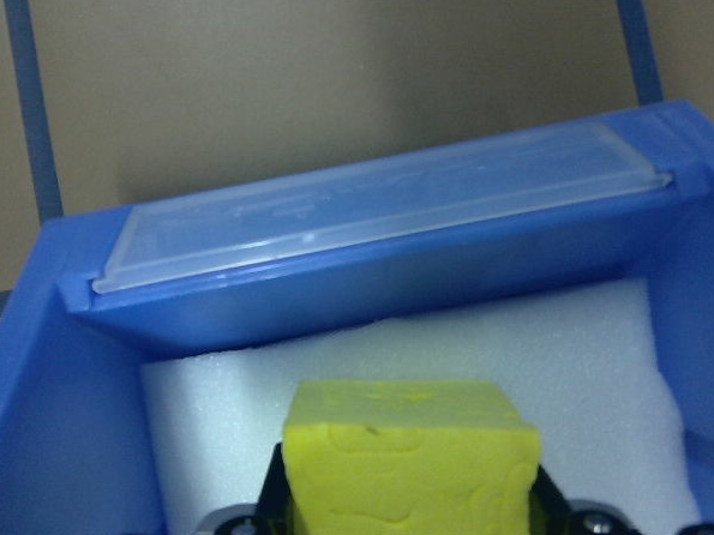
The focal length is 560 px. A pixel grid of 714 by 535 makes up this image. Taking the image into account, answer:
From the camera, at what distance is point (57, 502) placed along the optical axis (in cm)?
13.1

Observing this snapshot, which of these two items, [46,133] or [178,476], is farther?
[46,133]

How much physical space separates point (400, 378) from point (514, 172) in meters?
0.075

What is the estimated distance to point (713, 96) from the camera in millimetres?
215

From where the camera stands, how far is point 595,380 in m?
0.181

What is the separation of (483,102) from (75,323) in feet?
0.537

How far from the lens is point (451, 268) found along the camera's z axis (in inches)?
6.39

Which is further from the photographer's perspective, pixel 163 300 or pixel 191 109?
pixel 191 109

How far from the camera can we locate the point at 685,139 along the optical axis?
15.5 cm

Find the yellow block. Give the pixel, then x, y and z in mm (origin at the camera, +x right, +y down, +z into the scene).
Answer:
[411,468], at (12, 46, 126)

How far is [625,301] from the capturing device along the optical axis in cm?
18.2

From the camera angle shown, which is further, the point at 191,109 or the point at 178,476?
the point at 191,109

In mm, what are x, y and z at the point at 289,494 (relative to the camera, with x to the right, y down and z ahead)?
(-16, 53, 128)

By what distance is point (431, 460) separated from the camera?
126 millimetres

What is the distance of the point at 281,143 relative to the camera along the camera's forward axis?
220 mm

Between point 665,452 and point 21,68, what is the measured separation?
278 millimetres

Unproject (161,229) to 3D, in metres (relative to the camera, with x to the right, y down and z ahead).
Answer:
(-0.057, -0.011, 0.163)

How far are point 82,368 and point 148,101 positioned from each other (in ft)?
0.387
